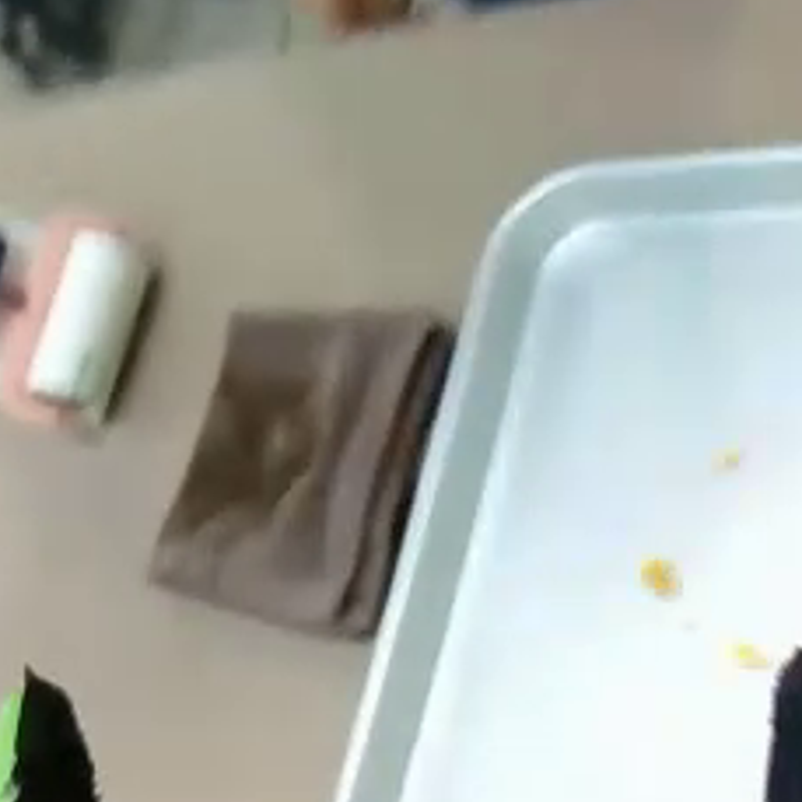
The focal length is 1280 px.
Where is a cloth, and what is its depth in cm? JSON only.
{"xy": [285, 523], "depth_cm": 61.8}
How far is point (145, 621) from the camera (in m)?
0.678
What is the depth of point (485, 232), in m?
0.634
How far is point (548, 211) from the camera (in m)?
0.588
